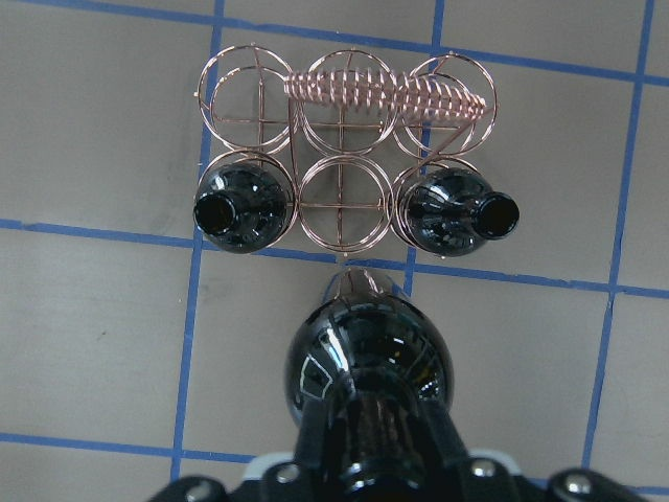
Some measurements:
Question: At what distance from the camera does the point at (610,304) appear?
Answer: I'd estimate 0.560 m.

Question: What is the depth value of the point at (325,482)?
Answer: That's 0.109 m.

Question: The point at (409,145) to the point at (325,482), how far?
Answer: Close to 0.459 m.

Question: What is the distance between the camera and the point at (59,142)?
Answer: 0.517 m or so.

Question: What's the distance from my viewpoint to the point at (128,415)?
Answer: About 0.543 m.

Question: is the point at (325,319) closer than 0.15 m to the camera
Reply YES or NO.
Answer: NO

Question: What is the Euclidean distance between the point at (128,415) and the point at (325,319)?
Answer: Best guess: 0.441 m.

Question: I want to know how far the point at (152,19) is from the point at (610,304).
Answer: I'd say 0.601 m.

